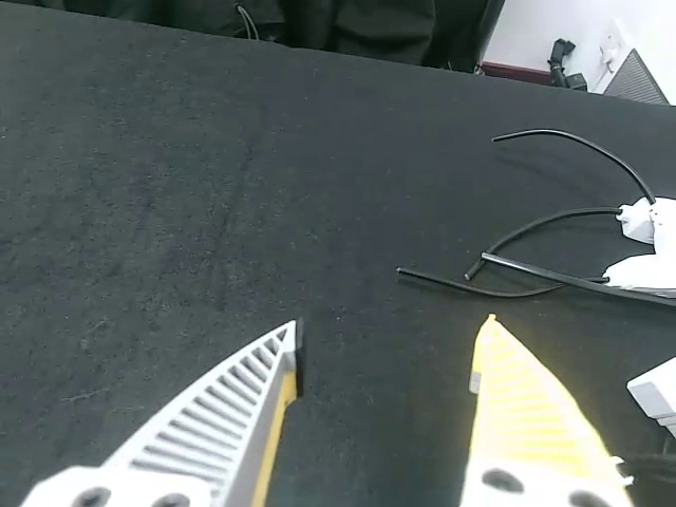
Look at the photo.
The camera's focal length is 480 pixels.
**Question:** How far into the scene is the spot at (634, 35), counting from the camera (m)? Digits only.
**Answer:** 1.17

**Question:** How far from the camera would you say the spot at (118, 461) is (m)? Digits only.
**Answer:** 0.08

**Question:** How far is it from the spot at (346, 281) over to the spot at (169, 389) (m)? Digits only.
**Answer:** 0.11

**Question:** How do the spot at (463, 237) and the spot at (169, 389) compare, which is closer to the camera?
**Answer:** spot at (169, 389)

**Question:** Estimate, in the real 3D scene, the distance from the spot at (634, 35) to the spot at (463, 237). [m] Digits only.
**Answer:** 1.21

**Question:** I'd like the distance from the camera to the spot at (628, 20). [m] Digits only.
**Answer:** 1.21

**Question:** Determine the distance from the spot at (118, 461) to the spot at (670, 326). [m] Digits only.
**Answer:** 0.31

